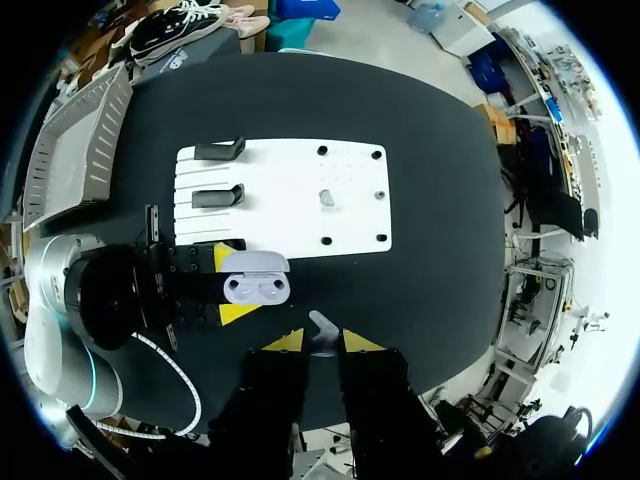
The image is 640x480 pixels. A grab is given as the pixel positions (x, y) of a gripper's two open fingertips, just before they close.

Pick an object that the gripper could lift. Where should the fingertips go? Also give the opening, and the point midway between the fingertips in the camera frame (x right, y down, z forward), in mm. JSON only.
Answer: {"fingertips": [[309, 198], [336, 201]], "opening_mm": 36, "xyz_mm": [-2, -65, 260]}

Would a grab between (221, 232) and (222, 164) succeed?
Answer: No

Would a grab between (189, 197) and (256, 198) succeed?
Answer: Yes

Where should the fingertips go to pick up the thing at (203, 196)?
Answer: [[190, 202], [254, 194]]

